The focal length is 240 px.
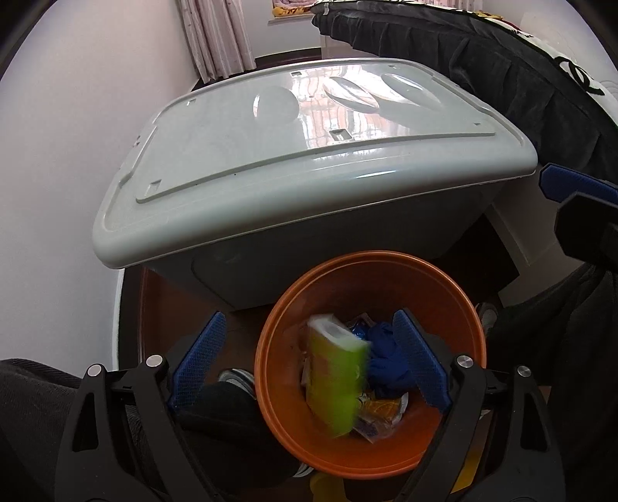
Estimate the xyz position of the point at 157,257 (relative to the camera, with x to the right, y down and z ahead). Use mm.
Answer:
(-150, 6, 199)

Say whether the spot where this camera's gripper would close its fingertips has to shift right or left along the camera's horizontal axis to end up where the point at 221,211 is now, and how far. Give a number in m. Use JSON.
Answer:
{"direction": "left", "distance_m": 0.076}

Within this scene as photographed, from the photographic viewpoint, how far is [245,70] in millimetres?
1522

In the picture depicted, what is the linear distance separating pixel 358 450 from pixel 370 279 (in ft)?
0.733

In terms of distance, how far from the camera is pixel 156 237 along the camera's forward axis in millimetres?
189

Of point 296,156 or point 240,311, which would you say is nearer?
point 296,156

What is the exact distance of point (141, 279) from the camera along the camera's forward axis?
1.892ft

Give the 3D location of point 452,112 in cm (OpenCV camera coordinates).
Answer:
(21.6, -21.2, 26.9)

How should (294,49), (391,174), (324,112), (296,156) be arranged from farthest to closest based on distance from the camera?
(294,49), (324,112), (296,156), (391,174)

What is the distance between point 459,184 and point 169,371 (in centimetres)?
27.3

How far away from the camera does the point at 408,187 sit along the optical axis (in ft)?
0.654

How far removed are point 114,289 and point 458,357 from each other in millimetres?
688

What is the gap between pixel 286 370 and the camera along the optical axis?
0.277 m

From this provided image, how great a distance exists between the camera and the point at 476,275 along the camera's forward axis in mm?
483

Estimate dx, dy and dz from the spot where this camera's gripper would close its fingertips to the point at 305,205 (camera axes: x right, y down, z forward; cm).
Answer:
(-0.4, -7.3, 6.4)

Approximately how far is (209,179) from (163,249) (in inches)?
3.33

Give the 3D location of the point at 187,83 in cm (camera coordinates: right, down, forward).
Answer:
(-86.5, -118.2, 119.0)

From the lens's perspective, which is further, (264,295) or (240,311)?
(240,311)

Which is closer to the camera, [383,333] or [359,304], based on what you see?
[383,333]

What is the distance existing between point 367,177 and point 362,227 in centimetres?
10.5

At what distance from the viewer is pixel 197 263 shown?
27.6cm

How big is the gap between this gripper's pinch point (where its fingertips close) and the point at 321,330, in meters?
0.164

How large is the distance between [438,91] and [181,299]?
0.760 m

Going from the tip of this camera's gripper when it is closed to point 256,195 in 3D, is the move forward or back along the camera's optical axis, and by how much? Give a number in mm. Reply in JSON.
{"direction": "forward", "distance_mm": 63}

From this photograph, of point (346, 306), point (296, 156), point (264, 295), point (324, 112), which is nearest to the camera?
point (296, 156)

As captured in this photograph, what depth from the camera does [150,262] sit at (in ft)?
0.806

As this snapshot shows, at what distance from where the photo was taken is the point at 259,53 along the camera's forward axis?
149.7 cm
